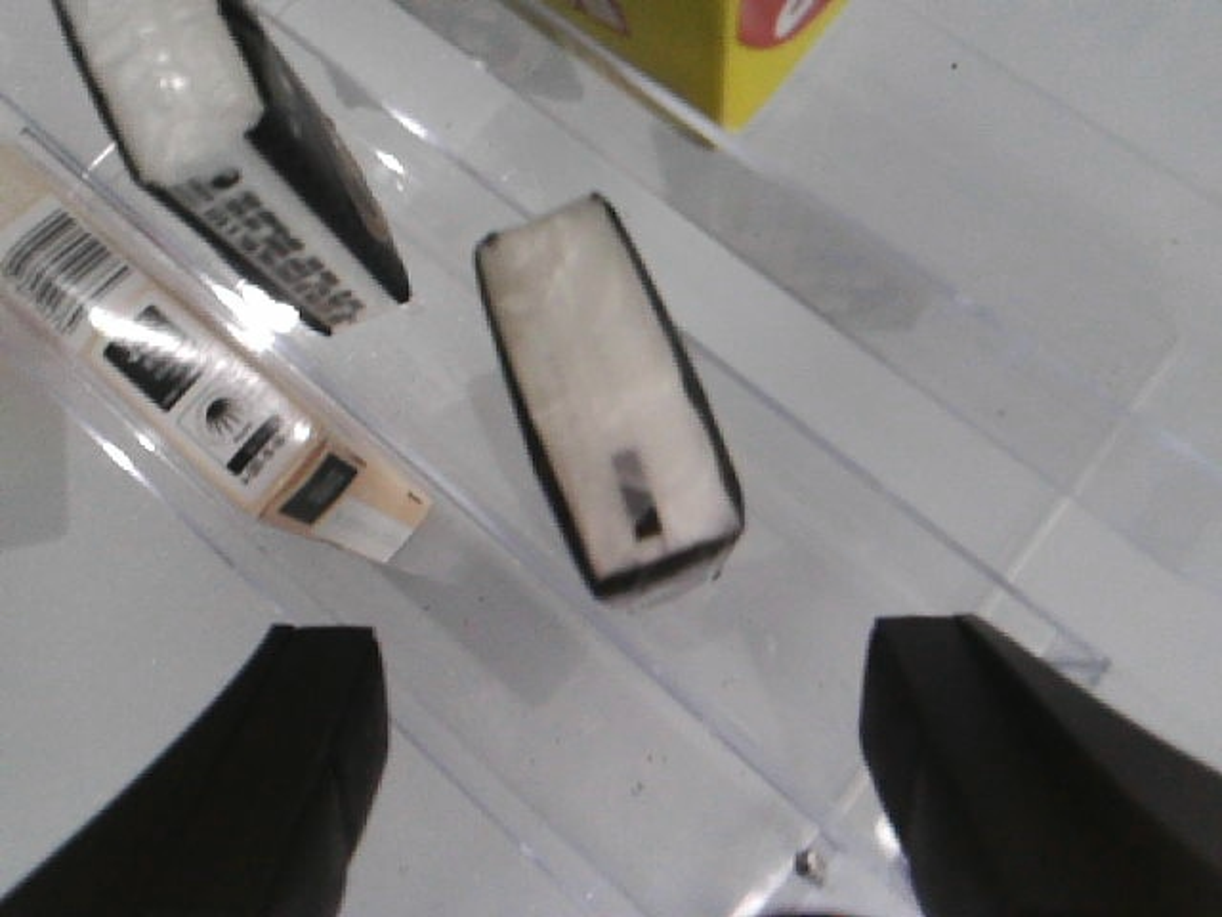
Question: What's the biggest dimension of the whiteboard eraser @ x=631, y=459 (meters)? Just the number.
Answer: 0.057

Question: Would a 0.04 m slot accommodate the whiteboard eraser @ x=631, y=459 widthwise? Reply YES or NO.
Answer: YES

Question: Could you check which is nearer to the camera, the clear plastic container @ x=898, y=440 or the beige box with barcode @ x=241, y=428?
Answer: beige box with barcode

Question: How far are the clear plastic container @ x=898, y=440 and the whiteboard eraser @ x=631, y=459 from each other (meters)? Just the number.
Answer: 0.174

